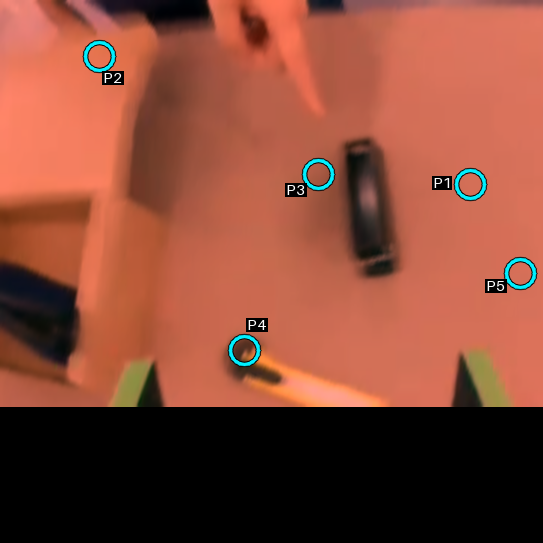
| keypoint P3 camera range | 0.51 metres |
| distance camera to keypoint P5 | 0.42 metres |
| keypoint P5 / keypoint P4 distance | 0.25 metres |
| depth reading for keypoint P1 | 0.46 metres |
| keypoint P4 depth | 0.47 metres |
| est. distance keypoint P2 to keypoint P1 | 0.40 metres |
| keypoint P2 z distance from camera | 0.56 metres |
